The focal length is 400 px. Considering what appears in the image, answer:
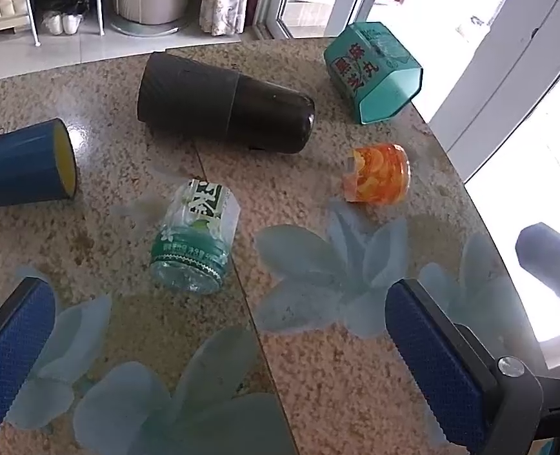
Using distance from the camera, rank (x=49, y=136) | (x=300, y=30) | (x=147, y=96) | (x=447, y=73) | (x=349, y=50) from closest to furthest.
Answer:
1. (x=49, y=136)
2. (x=147, y=96)
3. (x=349, y=50)
4. (x=300, y=30)
5. (x=447, y=73)

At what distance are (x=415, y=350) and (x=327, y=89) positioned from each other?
45.4cm

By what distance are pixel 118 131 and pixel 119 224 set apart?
0.369 ft

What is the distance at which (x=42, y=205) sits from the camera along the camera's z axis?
1.101 feet

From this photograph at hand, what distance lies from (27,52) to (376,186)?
1.621m

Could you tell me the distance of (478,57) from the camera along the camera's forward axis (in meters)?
0.703

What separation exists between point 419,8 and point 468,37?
1.895 feet

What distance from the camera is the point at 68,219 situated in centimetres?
33.8

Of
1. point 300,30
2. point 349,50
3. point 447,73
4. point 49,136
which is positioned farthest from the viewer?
point 447,73

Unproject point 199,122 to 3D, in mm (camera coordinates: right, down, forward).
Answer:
(-77, -101, 369)

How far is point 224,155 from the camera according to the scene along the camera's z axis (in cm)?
41.4

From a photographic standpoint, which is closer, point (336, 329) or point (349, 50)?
point (336, 329)

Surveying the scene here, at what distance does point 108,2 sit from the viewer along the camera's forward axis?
4.648 feet

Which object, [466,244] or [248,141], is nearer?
[248,141]

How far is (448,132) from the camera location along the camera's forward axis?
2.805 ft

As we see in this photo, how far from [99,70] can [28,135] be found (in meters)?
0.180

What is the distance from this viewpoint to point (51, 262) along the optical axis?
316 millimetres

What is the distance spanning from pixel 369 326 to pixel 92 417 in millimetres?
260

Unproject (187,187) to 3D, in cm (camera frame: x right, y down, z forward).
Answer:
(-7.7, -3.3, 32.3)

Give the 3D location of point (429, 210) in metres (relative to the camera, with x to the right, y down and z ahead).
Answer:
(0.179, -0.015, 0.452)

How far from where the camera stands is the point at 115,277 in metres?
0.328

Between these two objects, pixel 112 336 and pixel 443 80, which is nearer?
pixel 112 336

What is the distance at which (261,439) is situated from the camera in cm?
30.1
